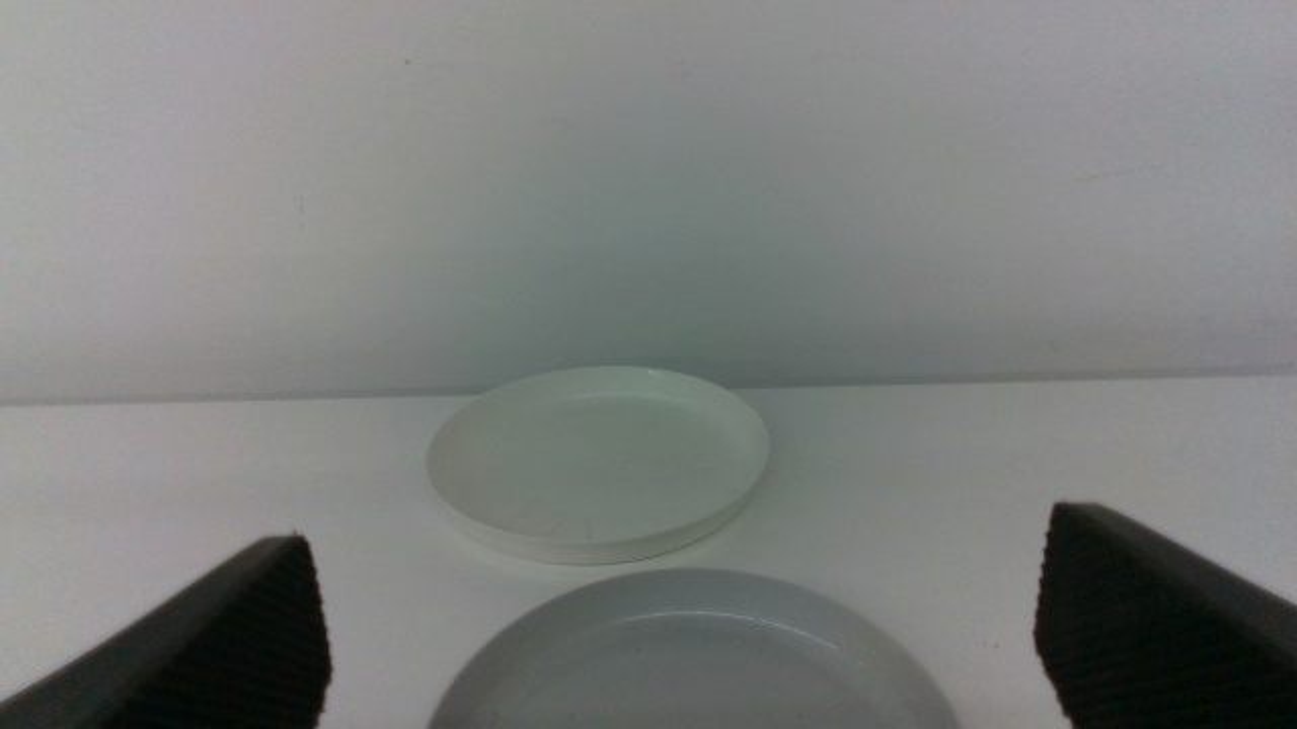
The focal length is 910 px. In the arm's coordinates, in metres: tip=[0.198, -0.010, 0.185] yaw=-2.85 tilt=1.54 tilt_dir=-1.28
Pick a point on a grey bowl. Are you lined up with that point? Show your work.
Grey bowl: at (690, 653)
Going straight down, the gripper lands: below the picture
Offset right in the picture ≈ 0.011 m
Offset up in the picture ≈ 0.201 m
Picture right, in the arm's axes = (cos(yaw), sin(yaw)) = (cos(-2.85), sin(-2.85)) = (-0.958, -0.287)
Picture up, in the arm's axes = (-sin(yaw), cos(yaw)) = (0.287, -0.958)
Move = offset right × picture right + offset up × picture up = 0.011 × (-0.958, -0.287) + 0.201 × (0.287, -0.958) = (0.047, -0.196) m
New position = tip + move = (0.198, -0.010) + (0.047, -0.196) = (0.245, -0.206) m
Length of the move = √(0.047² + (-0.196)²) = 0.202 m
Lined up (within 0.02 m)? 0.202 ≥ 0.02, so no
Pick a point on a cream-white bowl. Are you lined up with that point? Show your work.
Cream-white bowl: at (600, 487)
Going straight down, the gripper lands: below the picture
Offset right in the picture ≈ -0.031 m
Offset up in the picture ≈ 0.335 m
Picture right, in the arm's axes = (cos(yaw), sin(yaw)) = (cos(-2.85), sin(-2.85)) = (-0.958, -0.287)
Picture up, in the arm's axes = (-sin(yaw), cos(yaw)) = (0.287, -0.958)
Move = offset right × picture right + offset up × picture up = -0.031 × (-0.958, -0.287) + 0.335 × (0.287, -0.958) = (0.126, -0.312) m
New position = tip + move = (0.198, -0.010) + (0.126, -0.312) = (0.324, -0.322) m
Length of the move = √(0.126² + (-0.312)²) = 0.336 m
Lined up (within 0.02 m)? 0.336 ≥ 0.02, so no
